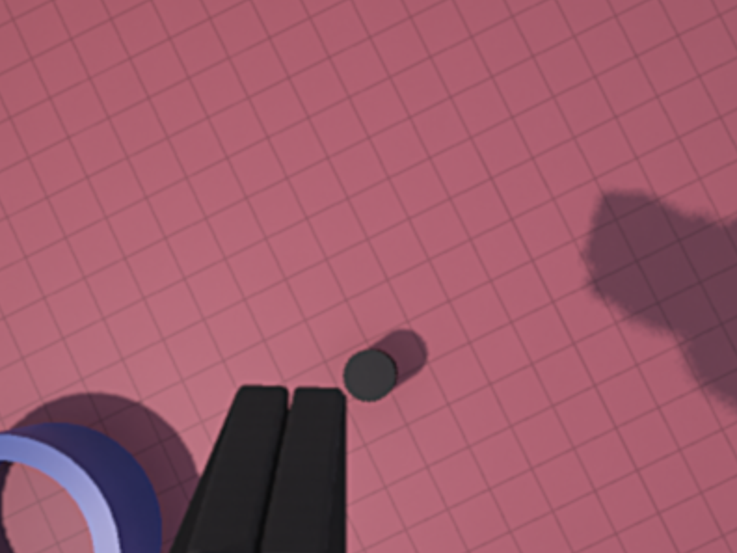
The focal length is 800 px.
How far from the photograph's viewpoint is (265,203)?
354mm

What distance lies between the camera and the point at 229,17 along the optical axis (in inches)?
14.26

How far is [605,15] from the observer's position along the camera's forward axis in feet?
1.149

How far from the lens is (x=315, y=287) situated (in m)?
0.349

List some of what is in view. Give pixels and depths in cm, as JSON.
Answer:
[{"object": "cap", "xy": [369, 375], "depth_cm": 31.4}]

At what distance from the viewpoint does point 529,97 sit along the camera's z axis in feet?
1.147

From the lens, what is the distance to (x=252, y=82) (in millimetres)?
359

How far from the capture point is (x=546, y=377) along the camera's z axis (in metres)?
0.339

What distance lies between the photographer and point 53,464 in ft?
0.990
